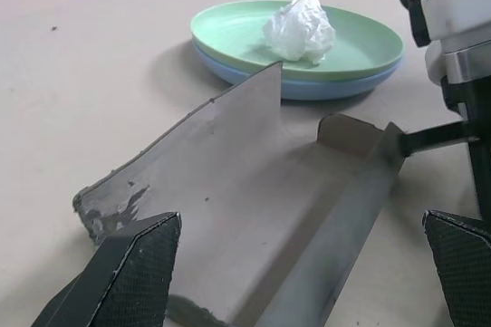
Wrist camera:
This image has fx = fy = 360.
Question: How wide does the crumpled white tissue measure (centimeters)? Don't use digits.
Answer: Five centimetres

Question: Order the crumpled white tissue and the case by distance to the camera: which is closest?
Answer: The case

